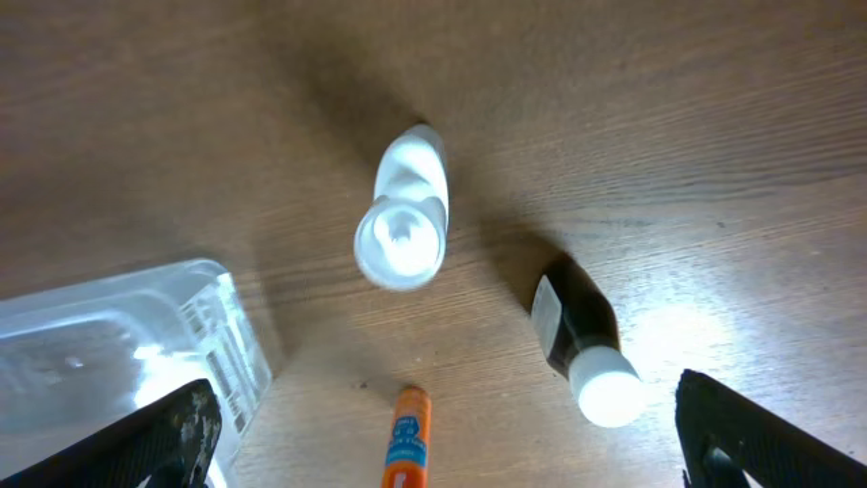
(1) check: width of the dark bottle seen at (573, 317) < 2 cm?
Solution: No.
(2) What's the camera depth reading for the dark bottle seen at (573, 317) (centimetres)? Round it. Number only.
Solution: 23
